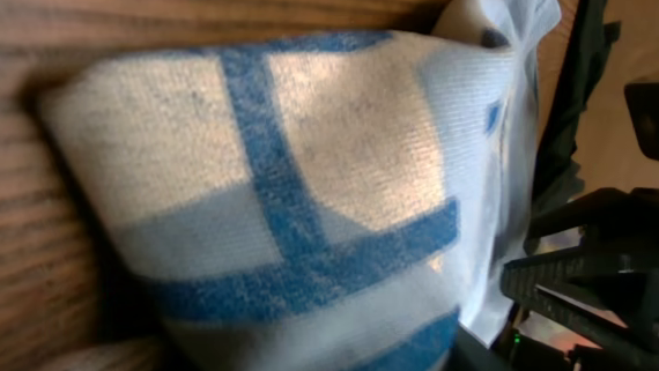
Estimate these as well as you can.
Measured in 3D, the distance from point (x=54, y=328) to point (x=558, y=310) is 18.0 centimetres.
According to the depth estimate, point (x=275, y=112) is 7.0 centimetres from the camera.
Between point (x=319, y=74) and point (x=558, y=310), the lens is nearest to point (x=319, y=74).
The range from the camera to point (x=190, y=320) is 6.4 centimetres.
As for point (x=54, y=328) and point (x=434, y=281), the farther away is point (x=434, y=281).
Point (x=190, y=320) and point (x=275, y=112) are 3.9 centimetres apart.
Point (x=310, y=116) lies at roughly 7.4 centimetres from the camera.
